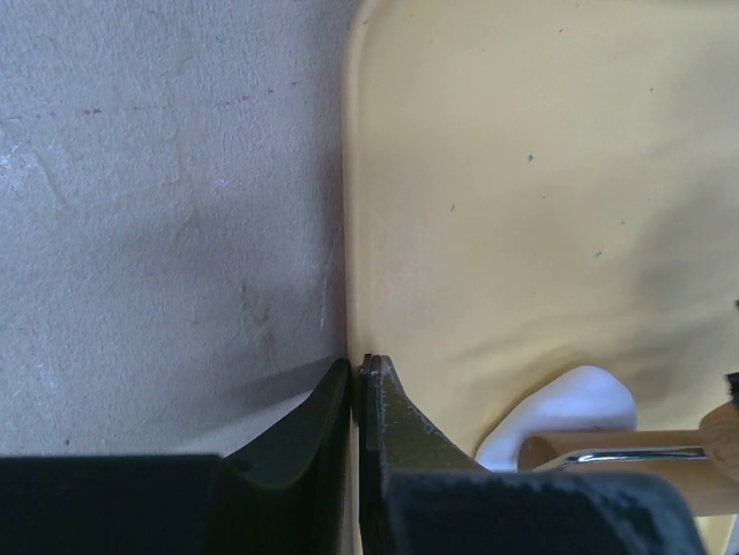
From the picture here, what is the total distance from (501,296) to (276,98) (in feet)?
0.31

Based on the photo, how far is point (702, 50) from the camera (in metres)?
0.16

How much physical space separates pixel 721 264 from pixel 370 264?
0.16 meters

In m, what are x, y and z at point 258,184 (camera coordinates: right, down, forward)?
(-0.028, -0.023, 0.127)

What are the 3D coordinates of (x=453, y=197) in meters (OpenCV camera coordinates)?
(0.025, -0.024, 0.147)

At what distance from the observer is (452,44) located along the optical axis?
0.13 m

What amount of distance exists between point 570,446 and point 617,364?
0.177 feet

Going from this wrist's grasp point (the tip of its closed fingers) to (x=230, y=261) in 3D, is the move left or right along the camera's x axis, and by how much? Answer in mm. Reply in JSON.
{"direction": "left", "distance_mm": 35}

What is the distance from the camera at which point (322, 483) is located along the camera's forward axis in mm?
65

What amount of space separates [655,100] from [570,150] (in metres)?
0.04

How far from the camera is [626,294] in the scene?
0.19 meters

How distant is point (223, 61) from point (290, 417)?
0.266 ft

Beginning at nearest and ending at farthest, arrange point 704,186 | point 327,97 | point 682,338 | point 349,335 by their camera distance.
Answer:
point 327,97 → point 349,335 → point 704,186 → point 682,338

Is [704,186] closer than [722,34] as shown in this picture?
No

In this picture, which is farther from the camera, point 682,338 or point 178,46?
point 682,338

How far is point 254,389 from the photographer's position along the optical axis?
0.473 feet

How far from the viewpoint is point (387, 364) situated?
14.1cm

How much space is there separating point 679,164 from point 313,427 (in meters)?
0.17

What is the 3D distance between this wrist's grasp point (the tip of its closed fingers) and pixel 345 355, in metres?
0.007

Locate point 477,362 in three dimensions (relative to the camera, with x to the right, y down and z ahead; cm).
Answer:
(3.8, 2.9, 17.0)

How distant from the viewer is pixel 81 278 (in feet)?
0.39

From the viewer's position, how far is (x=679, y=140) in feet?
0.57

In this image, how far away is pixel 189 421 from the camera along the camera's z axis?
0.14 m

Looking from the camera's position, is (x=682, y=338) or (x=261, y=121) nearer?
(x=261, y=121)

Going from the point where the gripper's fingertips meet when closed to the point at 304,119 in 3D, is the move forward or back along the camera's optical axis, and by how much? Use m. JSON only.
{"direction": "back", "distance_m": 0.022}

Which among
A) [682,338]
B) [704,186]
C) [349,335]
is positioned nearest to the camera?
[349,335]

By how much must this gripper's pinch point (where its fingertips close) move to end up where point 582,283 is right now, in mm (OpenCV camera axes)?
(79, -23, 29)
